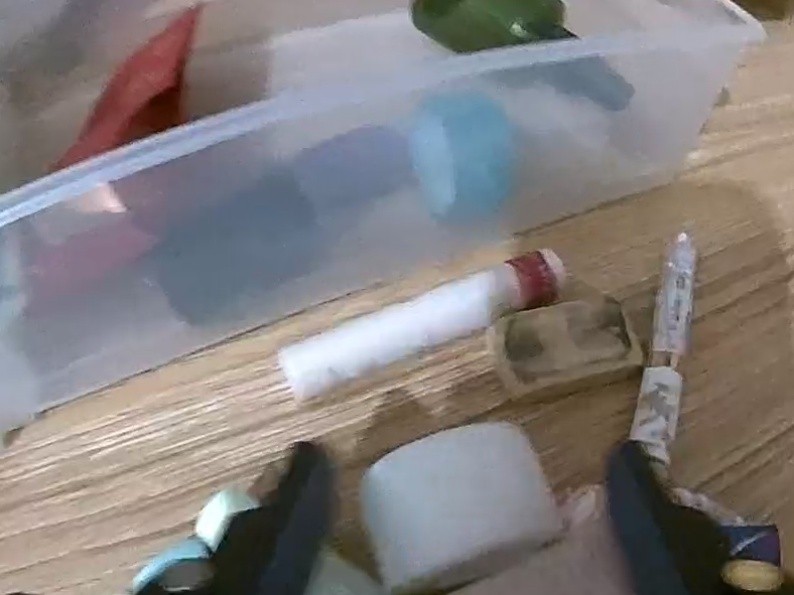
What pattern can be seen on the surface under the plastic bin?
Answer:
It has a streaky wood grain pattern.
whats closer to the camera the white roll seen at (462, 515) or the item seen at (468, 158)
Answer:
The white roll
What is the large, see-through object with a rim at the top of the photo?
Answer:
A clear plastic bin
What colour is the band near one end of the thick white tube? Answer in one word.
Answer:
Red
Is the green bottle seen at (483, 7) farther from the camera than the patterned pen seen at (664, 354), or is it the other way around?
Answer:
The green bottle
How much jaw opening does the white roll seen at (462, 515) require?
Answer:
3.9 centimeters
